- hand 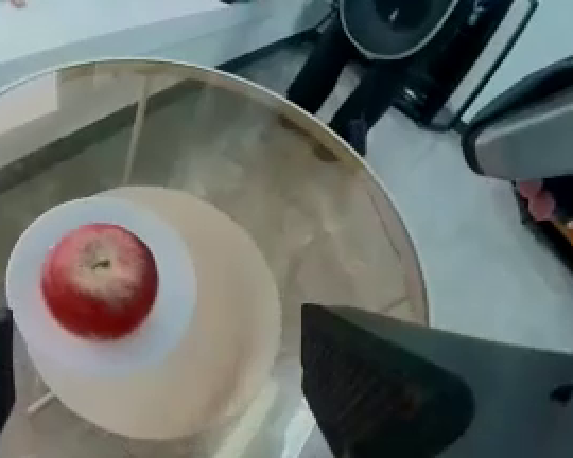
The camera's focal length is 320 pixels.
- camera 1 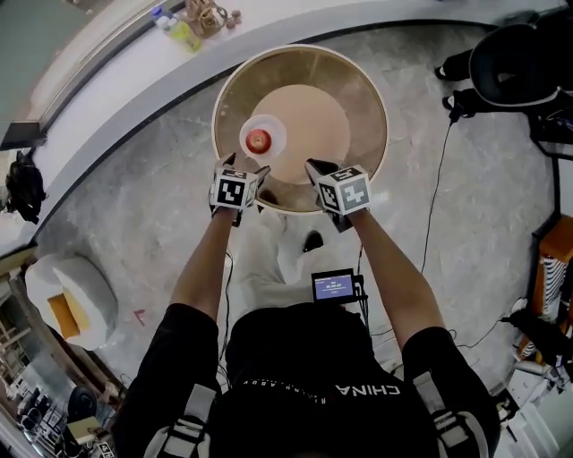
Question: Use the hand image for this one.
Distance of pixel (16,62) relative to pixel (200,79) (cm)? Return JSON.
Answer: {"result_cm": 36.7}

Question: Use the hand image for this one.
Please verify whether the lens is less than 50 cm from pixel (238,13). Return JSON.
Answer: {"result": false}

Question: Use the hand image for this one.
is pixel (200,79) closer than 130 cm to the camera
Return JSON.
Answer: {"result": true}

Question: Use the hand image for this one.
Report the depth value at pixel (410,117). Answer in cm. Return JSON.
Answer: {"result_cm": 218.0}

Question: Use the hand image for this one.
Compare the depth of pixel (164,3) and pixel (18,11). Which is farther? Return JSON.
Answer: {"result": "pixel (164,3)"}

